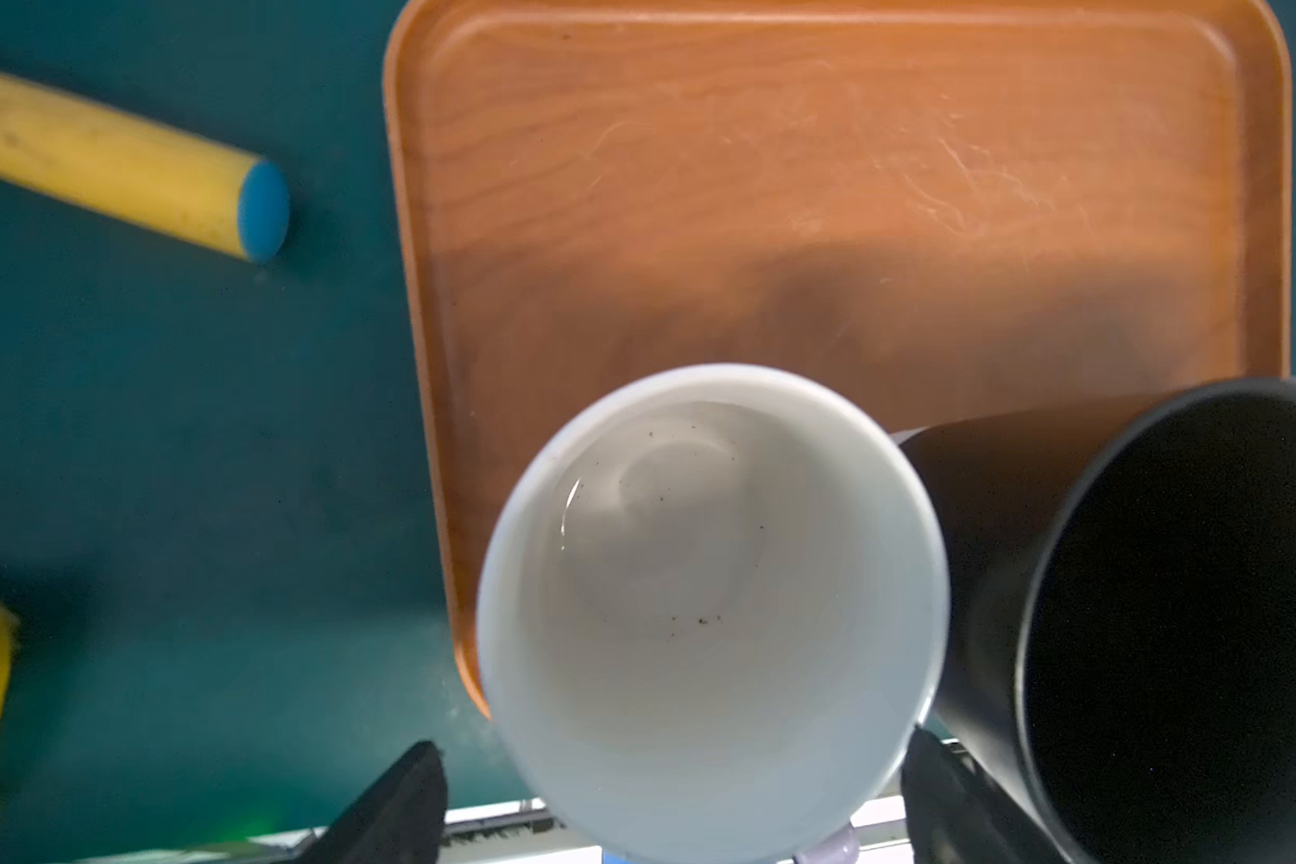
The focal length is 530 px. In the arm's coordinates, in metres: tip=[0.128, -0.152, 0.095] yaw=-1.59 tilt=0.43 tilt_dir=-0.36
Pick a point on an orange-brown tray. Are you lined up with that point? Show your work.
Orange-brown tray: at (933, 187)
Going straight down, the gripper lands at: (627, 612)
Offset right in the picture ~ 0.106 m
Offset up in the picture ~ 0.129 m
Picture right, in the arm's axes = (cos(yaw), sin(yaw)) = (cos(-1.59), sin(-1.59)) = (-0.019, -1.000)
Picture up, in the arm's axes = (-sin(yaw), cos(yaw)) = (1.000, -0.019)
Move = offset right * picture right + offset up * picture up = 0.106 * (-0.019, -1.000) + 0.129 * (1.000, -0.019) = (0.127, -0.108) m
New position = tip + move = (0.128, -0.152) + (0.127, -0.108) = (0.255, -0.260) m
Length of the move = sqrt(0.127**2 + (-0.108)**2) = 0.167 m
Lined up (within 0.02 m)? 0.167 >= 0.02, so no
